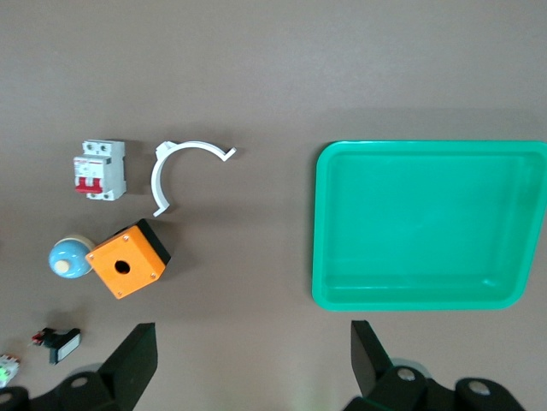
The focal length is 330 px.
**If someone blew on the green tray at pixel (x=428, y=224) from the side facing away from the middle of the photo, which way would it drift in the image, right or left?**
left

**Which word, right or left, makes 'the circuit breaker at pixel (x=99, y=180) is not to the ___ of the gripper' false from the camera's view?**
left

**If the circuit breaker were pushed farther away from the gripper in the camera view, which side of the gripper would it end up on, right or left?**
left

